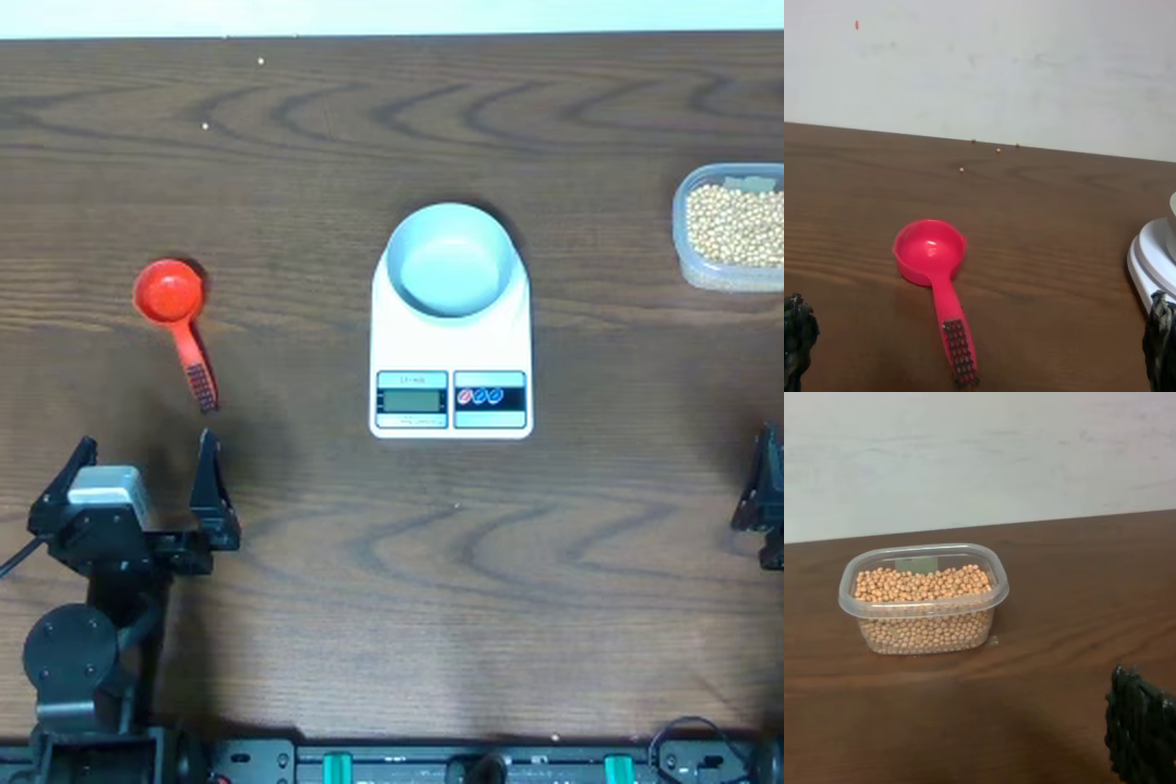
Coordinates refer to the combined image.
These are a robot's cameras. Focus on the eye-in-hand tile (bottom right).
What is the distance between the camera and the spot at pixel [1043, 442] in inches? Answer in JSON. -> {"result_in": 22.9}
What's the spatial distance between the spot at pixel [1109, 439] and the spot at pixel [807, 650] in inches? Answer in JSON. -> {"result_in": 21.9}
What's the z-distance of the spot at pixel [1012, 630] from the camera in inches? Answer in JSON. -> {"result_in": 15.1}
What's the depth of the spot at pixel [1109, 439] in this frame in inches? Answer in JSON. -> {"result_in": 23.8}
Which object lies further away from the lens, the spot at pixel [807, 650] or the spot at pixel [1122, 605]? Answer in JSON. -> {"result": "spot at pixel [1122, 605]"}
